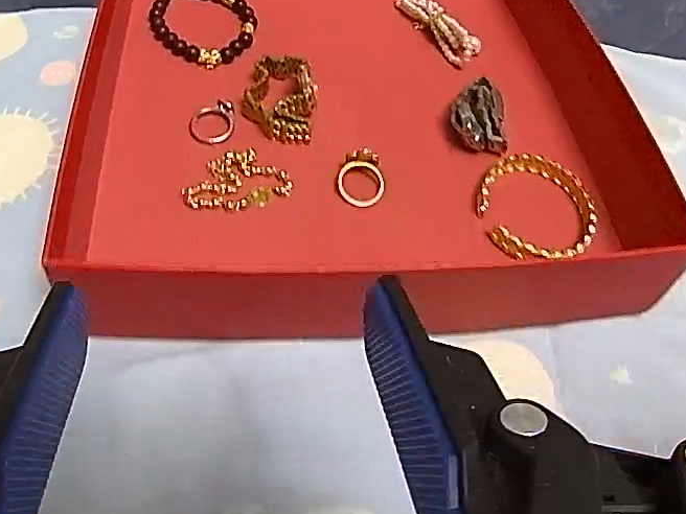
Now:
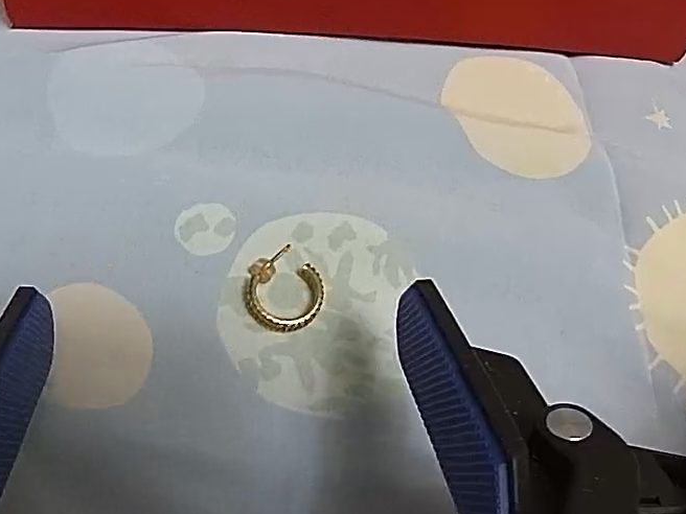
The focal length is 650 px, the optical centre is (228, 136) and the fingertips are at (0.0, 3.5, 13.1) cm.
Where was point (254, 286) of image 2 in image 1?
out of view
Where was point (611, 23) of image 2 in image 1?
[586, 304]
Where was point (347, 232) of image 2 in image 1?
out of view
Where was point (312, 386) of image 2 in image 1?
out of view
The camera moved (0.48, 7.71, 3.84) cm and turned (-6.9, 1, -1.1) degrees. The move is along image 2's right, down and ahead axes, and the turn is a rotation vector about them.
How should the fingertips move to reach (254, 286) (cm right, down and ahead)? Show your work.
In image 1: out of view, so can't triangulate
Depth ~ 14.3 cm
Right of the camera = (x - centre x) * depth / focal length = (254 - 228) * 14.3 / 650 = 0.6 cm
Down from the camera = (y - centre y) * depth / focal length = (286 - 136) * 14.3 / 650 = 3.3 cm
Offset = (right, down, depth) - fingertips = (0.6, 3.3, 14.3) - (0.0, 3.5, 13.1) = (0.6, -0.2, 1.2) cm
Between the fingers? maybe
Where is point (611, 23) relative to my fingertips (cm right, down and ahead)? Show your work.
In image 1: (586, 304)
Lens distortion: too large to triangulate
Depth ~ 18.6 cm
Right of the camera ~ 12.7 cm
Down from the camera ~ -3.7 cm
Offset = (right, down, depth) - fingertips = (12.7, -3.7, 18.6) - (0.0, 3.5, 13.1) = (12.7, -7.2, 5.5) cm
Between the fingers? no
